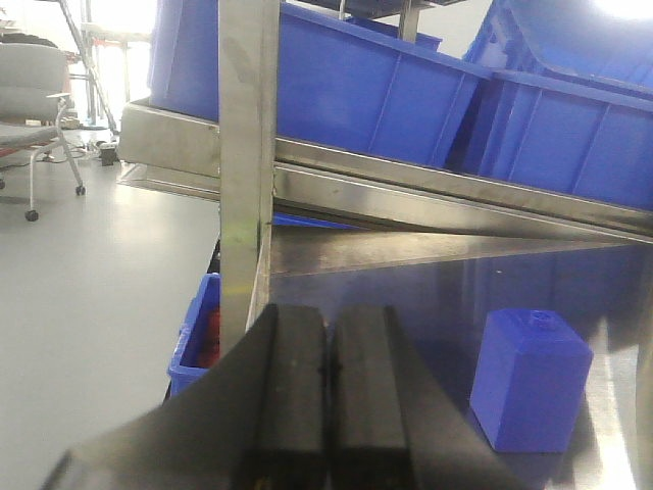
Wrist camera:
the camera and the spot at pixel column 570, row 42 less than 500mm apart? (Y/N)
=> N
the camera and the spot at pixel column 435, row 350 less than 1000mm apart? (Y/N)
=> Y
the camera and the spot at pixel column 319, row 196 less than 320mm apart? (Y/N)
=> N
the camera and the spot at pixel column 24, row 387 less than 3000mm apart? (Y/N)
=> Y
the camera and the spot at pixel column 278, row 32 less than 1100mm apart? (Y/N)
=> Y
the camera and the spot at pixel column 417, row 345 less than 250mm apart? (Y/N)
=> N
